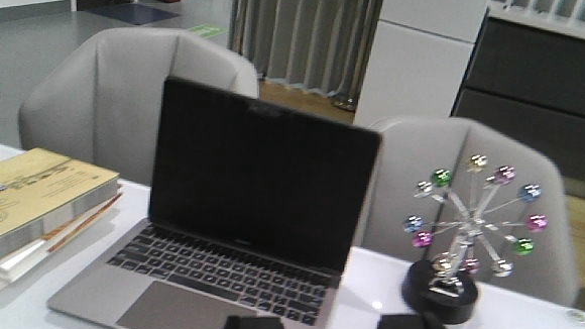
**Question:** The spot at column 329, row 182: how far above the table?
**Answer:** 13.5 centimeters.

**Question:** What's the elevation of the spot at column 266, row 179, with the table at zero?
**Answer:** 11.5 centimeters.

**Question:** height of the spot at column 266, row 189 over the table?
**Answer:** 10.1 centimeters.

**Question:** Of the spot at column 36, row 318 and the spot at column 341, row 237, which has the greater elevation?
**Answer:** The spot at column 341, row 237.

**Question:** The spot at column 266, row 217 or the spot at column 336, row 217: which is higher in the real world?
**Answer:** The spot at column 336, row 217.

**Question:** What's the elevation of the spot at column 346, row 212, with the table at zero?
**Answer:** 10.1 centimeters.

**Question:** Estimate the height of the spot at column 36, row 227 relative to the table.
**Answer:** 5.6 centimeters.

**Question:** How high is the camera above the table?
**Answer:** 42.1 centimeters.

